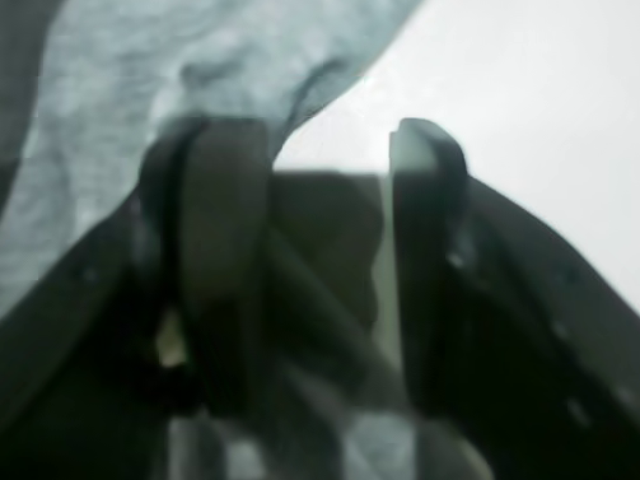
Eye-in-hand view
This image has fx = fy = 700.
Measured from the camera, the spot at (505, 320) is 77 millimeters away.
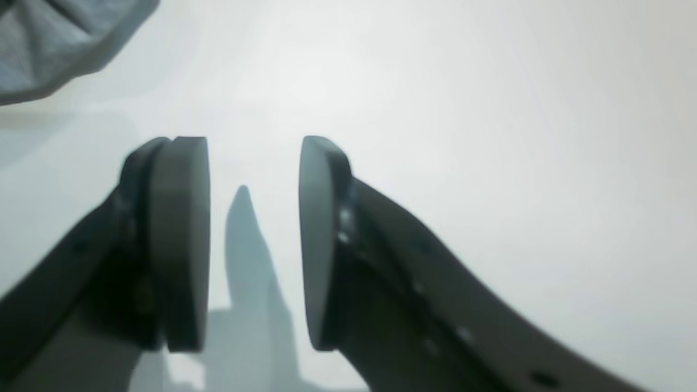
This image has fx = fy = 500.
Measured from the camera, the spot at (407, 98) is 186 millimeters away.
